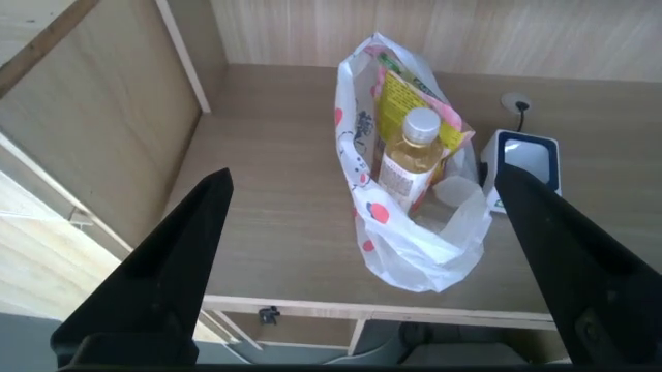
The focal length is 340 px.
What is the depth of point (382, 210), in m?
0.39
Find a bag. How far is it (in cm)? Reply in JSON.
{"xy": [421, 256], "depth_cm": 39.6}
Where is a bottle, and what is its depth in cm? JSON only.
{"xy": [415, 149], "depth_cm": 39.8}
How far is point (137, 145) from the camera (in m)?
0.46
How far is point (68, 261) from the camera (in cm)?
49.9
